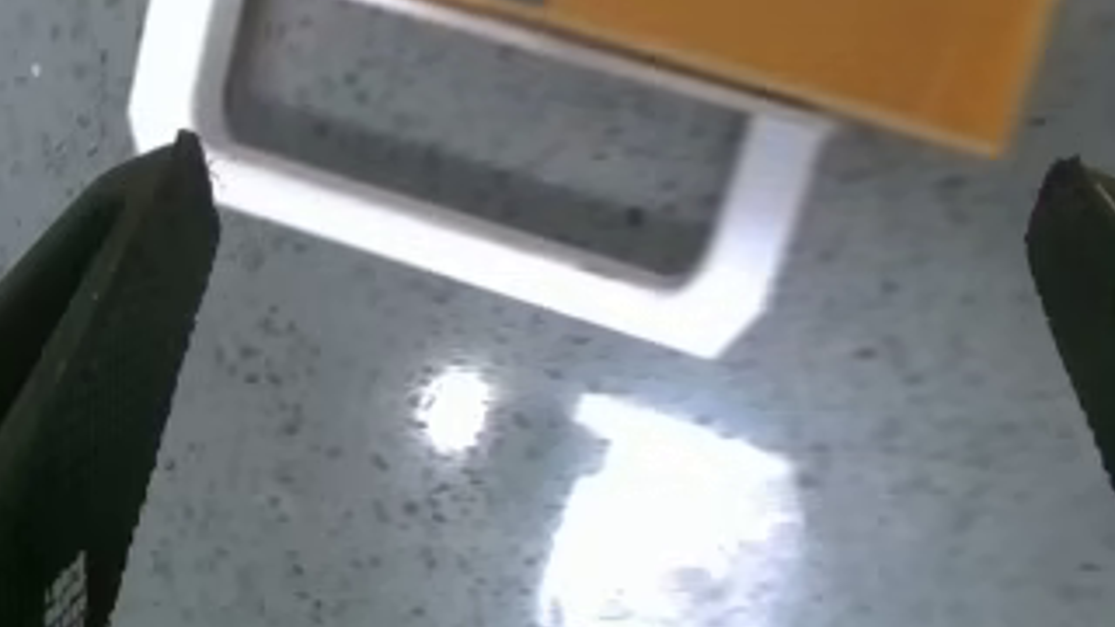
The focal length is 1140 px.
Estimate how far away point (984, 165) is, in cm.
25.8
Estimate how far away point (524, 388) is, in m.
0.279
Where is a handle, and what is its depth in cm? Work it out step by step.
Pixel: (688, 311)
Edge pixels: (141, 43), (786, 245)
Size in pixels = sqrt((786 - 141)^2 + (245 - 43)^2) = 676 px
Actual size ≈ 14.6 cm
Distance = focal length * actual size / size in pixels = 1140 * 14.6 / 676 = 24.6 cm
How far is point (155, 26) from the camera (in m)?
0.247
